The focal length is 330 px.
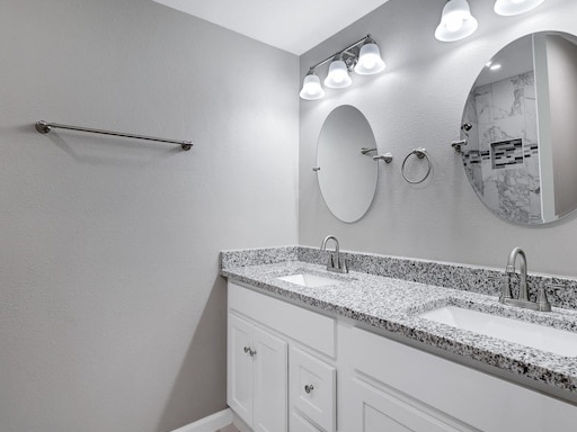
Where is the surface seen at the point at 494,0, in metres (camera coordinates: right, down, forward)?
(0.85, -0.88, 1.31)

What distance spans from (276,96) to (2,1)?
138cm

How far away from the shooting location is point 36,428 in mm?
1444

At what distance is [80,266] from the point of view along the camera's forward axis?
155 cm

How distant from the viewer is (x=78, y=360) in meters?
1.54

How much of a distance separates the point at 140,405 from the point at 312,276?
43.8 inches

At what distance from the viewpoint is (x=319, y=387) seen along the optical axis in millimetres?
1264

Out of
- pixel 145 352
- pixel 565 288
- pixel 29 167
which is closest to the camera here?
pixel 565 288

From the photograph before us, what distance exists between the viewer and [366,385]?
42.6 inches

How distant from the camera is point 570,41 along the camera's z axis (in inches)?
43.6

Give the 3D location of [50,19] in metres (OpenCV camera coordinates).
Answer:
(-1.05, -0.87, 1.49)

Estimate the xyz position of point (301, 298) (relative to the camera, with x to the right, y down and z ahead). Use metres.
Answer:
(0.06, 0.34, 1.34)

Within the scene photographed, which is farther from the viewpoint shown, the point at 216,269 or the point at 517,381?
the point at 216,269

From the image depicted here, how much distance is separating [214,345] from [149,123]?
1.30 meters

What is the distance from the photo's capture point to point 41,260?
146cm

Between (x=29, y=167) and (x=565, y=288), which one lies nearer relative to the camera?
(x=565, y=288)

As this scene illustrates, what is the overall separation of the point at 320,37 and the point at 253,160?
35.3 inches

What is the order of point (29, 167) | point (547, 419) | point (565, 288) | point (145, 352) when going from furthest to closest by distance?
point (145, 352), point (29, 167), point (565, 288), point (547, 419)

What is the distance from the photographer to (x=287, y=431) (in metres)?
1.43

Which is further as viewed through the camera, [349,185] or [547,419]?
[349,185]

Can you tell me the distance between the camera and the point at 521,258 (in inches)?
45.4

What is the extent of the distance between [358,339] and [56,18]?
187 cm

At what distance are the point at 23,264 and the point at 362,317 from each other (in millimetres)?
1418
